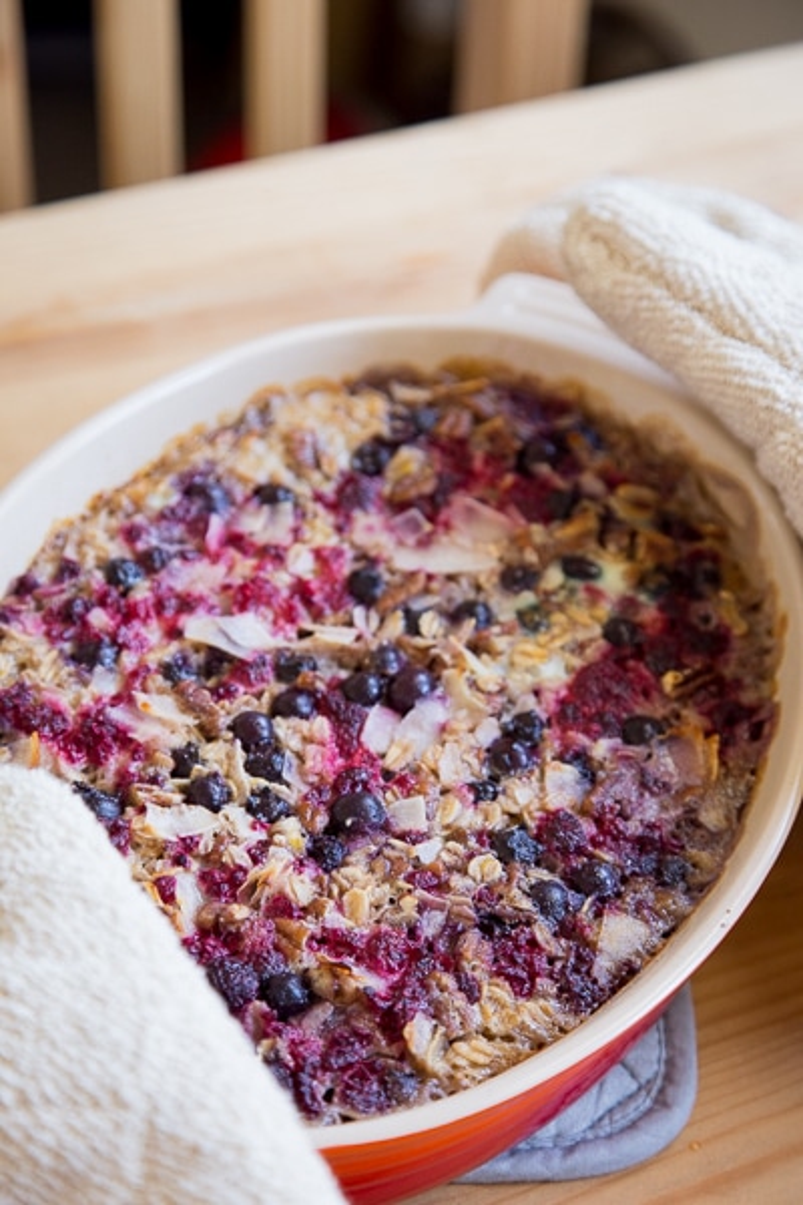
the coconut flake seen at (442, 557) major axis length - 3 centimeters
